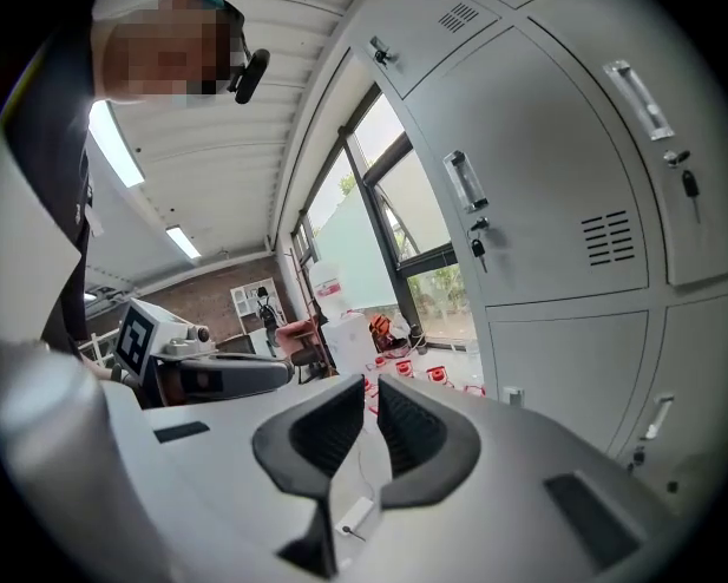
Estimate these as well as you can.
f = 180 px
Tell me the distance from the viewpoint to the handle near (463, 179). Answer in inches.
I'd say 9.4 in.
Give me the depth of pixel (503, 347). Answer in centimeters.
Looks like 26.6 cm.
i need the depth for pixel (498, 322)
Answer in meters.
About 0.265 m.
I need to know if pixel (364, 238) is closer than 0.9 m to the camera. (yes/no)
No.
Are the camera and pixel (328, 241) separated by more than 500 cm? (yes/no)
No.
